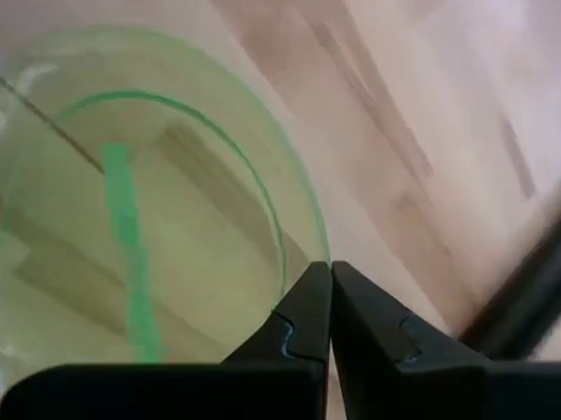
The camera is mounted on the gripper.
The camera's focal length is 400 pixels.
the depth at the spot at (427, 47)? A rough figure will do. Around 0.24 meters
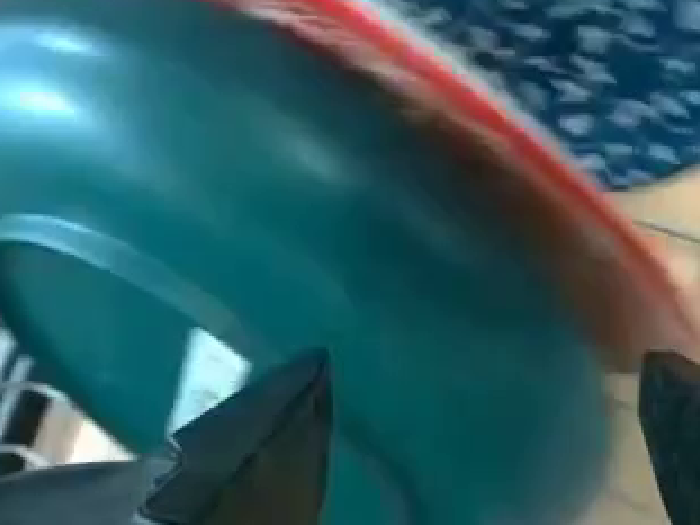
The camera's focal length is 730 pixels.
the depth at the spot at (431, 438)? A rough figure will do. Around 0.13 meters
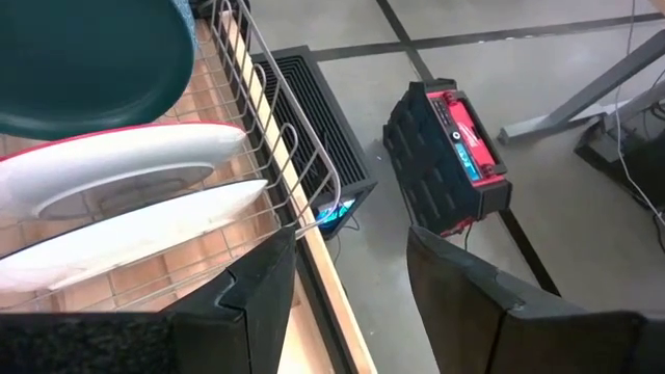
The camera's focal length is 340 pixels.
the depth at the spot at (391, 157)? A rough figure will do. Around 1.46 meters
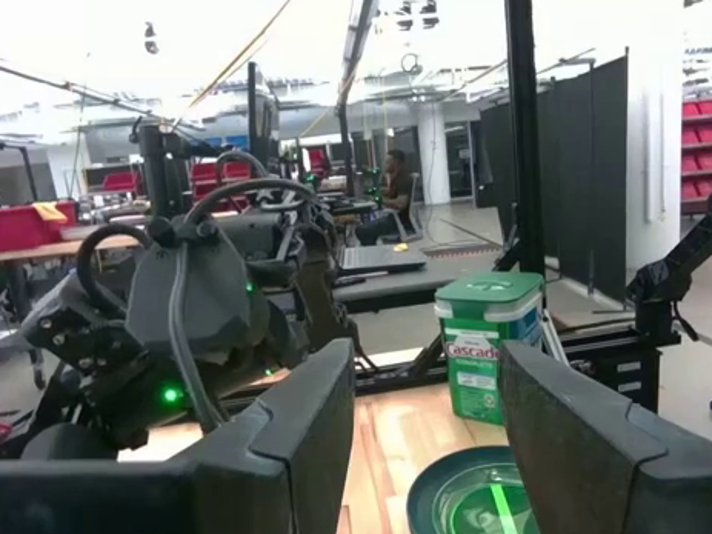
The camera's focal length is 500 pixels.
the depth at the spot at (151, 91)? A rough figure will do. Around 4.86 meters
